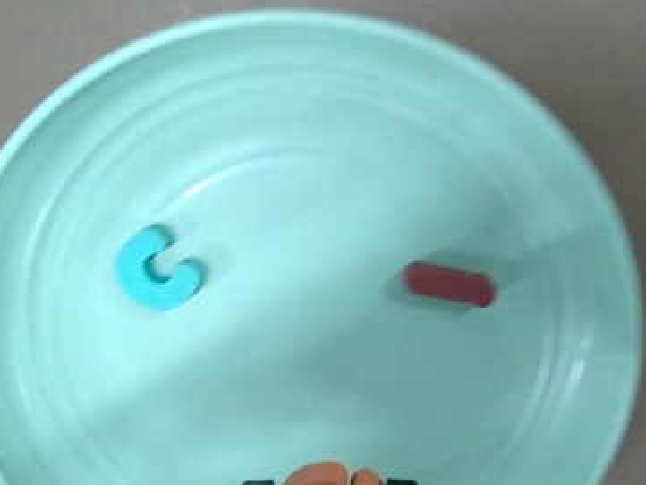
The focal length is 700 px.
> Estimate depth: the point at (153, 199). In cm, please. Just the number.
20.8
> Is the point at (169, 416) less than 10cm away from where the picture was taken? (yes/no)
no
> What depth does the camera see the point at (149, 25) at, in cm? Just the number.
20.1
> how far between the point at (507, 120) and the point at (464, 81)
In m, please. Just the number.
0.016
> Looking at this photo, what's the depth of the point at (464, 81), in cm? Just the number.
17.8
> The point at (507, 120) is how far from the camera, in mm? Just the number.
182
